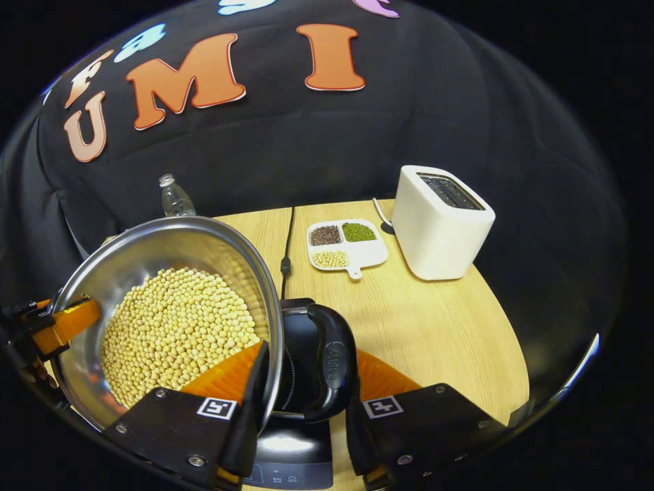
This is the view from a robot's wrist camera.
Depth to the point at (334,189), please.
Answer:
624mm
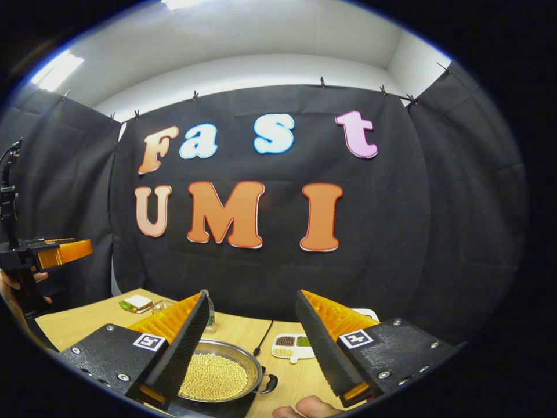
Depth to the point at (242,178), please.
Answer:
673mm
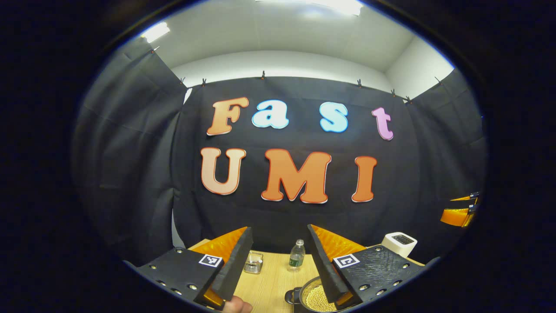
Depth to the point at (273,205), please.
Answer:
616mm
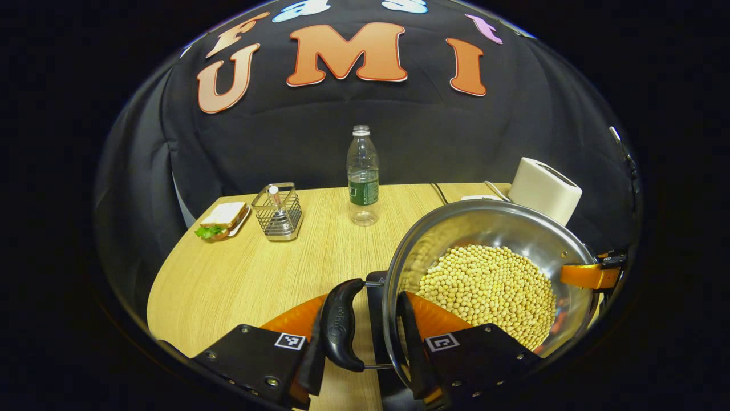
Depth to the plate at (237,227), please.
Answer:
409mm
